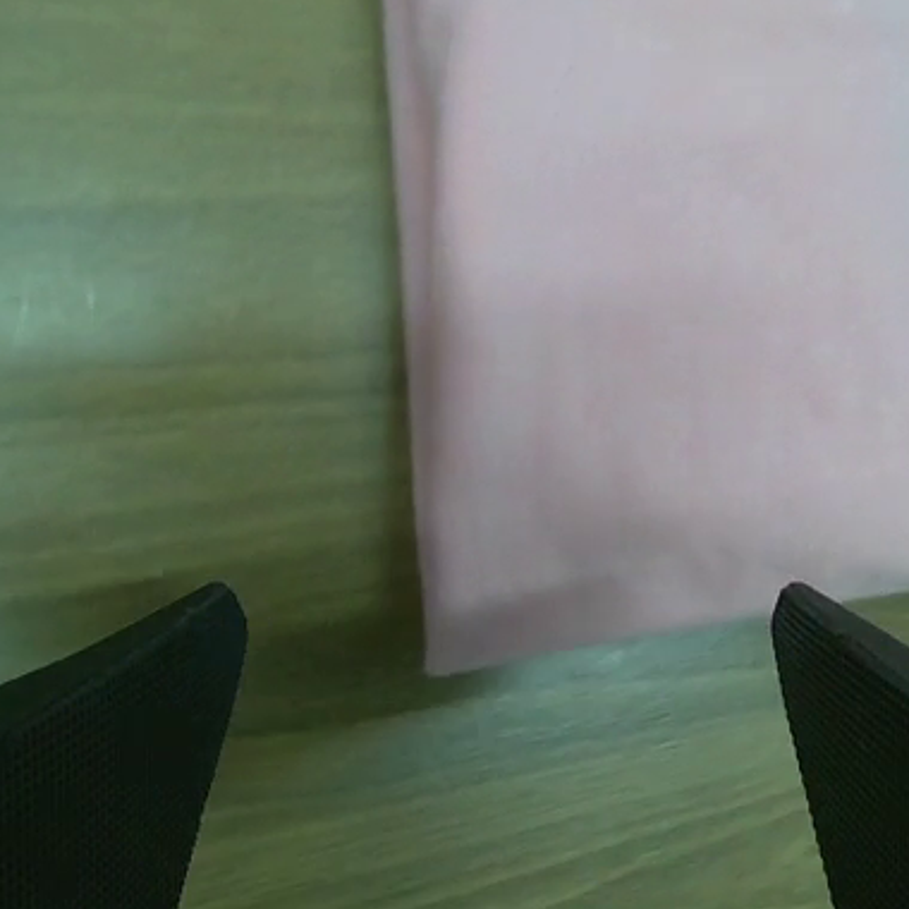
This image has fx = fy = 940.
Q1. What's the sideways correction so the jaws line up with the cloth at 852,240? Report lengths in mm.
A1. Something like 72 mm to the right.

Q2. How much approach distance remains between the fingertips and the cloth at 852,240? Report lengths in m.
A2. Still 0.085 m.

